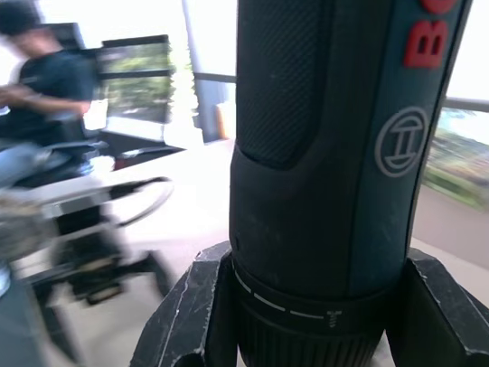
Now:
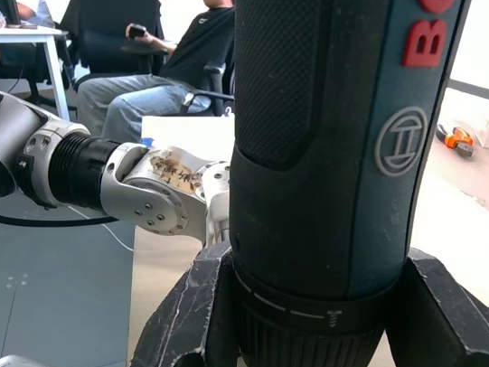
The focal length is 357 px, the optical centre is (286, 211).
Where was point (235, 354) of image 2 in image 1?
on the gripper
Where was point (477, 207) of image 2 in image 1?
hidden
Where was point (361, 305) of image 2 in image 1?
on the gripper
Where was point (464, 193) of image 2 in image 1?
hidden
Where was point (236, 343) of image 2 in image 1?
on the gripper
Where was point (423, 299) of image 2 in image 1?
on the gripper
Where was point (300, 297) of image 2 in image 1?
on the gripper
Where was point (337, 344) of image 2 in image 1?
on the gripper
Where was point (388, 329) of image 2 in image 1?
on the gripper
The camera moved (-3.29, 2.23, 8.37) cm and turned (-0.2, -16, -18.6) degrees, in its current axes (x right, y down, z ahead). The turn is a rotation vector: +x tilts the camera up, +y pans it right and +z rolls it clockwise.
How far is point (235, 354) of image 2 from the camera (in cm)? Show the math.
In image 1: it moves with the camera, so can't triangulate
Depth by eye ≈ 8.1 cm
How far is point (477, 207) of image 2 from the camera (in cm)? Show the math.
In image 1: hidden, so can't triangulate
Depth by eye ≈ 42.9 cm
